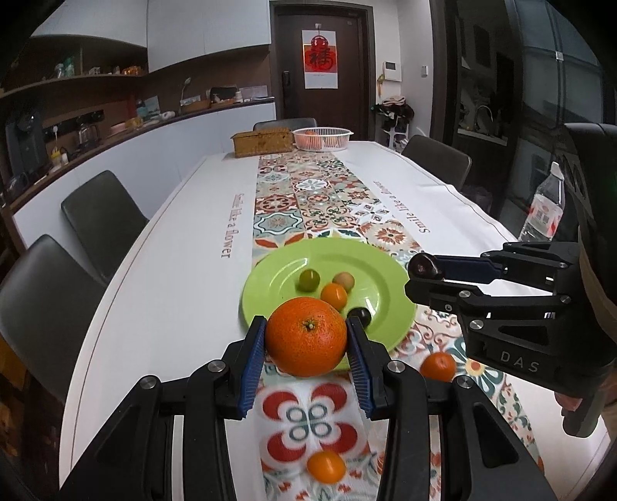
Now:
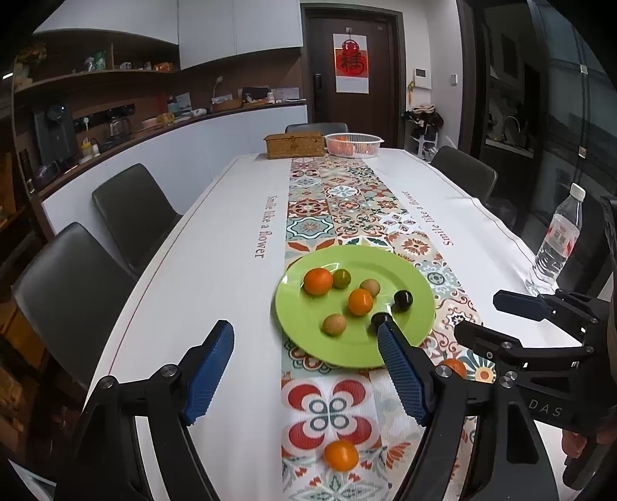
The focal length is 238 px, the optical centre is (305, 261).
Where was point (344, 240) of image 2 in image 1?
[314, 233]
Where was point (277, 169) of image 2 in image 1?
[245, 167]
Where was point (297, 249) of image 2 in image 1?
[264, 246]
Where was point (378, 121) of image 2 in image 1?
[348, 115]
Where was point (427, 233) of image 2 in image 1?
[401, 222]
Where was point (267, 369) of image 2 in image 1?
hidden
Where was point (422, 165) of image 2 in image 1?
[393, 155]
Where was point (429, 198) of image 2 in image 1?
[402, 186]
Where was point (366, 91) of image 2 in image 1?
[336, 86]
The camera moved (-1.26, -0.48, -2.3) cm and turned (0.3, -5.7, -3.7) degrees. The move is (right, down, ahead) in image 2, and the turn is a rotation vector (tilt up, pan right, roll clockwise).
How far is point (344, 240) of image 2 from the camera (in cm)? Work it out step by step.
In image 1: (314, 233)
Lens distortion: small
Without the rotation = (314, 233) rotated by (-0.3, 5.7, 3.7) degrees = (340, 235)
Parallax in y = 235 - 240 = -5 px, too small to triangulate
Depth ≈ 44.8 cm
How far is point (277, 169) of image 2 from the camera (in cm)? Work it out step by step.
In image 1: (245, 167)
Lens distortion: too large to triangulate
Depth ≈ 83.5 cm
